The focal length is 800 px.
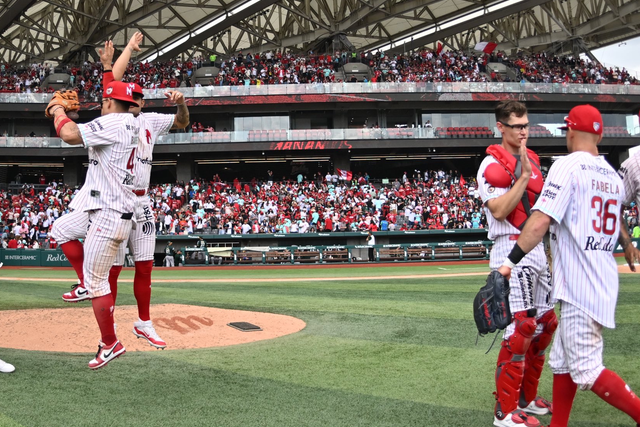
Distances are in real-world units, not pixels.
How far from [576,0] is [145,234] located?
50.5 meters

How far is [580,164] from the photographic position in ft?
16.7

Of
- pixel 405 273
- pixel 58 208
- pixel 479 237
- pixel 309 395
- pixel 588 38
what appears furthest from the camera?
pixel 588 38

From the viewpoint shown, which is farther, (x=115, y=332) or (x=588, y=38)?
(x=588, y=38)

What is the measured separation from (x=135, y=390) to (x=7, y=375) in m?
1.55

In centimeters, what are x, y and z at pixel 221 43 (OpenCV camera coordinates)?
(-695, -1193, 5501)

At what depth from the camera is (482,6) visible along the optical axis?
49.6 metres

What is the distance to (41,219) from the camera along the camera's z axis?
36706 millimetres

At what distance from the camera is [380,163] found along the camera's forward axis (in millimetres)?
50328

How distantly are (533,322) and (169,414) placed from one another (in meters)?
2.70

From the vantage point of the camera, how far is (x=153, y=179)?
47698 mm

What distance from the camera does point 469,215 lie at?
116 feet

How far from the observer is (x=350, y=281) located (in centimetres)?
2212

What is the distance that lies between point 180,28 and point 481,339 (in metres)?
43.5

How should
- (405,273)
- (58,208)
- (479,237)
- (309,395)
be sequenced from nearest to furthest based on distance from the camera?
(309,395)
(405,273)
(479,237)
(58,208)

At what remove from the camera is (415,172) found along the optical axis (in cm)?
4963

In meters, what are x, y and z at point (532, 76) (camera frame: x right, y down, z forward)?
(13.13, -8.63, 51.18)

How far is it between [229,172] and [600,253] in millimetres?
45753

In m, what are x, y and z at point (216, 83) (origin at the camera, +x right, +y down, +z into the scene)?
(-6.33, -7.92, 47.77)

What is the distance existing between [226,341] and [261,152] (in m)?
37.9

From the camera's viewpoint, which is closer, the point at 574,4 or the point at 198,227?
the point at 198,227

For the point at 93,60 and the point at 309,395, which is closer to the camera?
the point at 309,395

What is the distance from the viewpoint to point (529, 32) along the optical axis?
182ft
